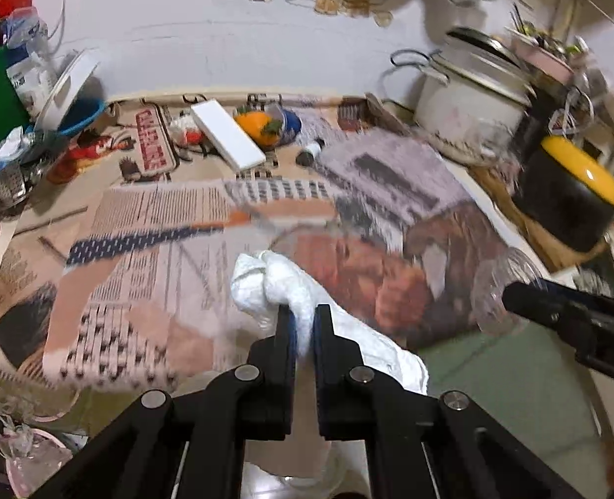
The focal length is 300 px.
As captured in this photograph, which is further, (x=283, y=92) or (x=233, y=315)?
(x=283, y=92)

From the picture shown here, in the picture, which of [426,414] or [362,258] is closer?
[426,414]

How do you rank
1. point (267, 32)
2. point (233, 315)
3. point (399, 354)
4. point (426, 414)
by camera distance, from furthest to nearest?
point (267, 32) → point (233, 315) → point (399, 354) → point (426, 414)

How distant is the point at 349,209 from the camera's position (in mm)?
423

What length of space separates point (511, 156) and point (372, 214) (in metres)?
0.472

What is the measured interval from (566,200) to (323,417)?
1.984 feet

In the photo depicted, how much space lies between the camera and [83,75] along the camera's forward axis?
13.66 inches

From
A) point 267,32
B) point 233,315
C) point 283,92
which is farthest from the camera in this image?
point 283,92

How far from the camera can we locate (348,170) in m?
0.495

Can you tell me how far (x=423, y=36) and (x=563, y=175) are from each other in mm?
461

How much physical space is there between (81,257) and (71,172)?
20.8 cm

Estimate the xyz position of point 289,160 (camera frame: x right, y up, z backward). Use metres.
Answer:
(-0.029, 0.145, -0.485)

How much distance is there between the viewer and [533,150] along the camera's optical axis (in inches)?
26.37

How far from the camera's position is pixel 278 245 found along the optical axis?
1.164 ft

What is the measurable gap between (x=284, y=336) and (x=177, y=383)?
0.635 ft

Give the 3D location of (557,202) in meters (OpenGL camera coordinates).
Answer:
(0.474, 0.084, -0.425)

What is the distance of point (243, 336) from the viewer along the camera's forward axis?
271mm

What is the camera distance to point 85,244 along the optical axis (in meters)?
0.301

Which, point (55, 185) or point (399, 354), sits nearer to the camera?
point (399, 354)

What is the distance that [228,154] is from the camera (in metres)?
0.432

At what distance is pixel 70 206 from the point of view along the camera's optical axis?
0.335 meters

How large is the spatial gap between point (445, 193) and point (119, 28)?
725 millimetres

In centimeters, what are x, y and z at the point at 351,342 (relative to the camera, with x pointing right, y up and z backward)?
(1.4, -2.9, -9.2)
